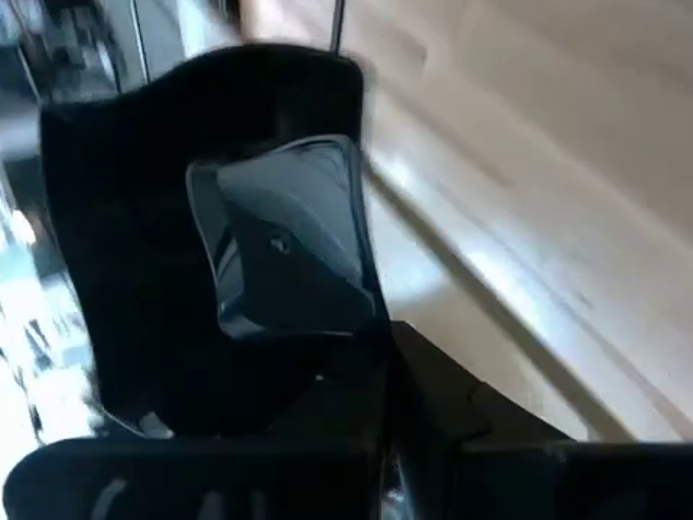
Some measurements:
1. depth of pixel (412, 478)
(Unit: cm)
Estimated at 8.3 centimetres.
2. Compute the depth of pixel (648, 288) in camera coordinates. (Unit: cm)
That's 27.2 centimetres.
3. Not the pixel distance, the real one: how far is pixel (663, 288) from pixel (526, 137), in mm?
Best guess: 123 millimetres.
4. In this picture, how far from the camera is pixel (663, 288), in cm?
I'd say 26.5 centimetres.
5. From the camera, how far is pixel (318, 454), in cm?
Somewhere near 3.4 centimetres.
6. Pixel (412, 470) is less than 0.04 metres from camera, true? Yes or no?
No.
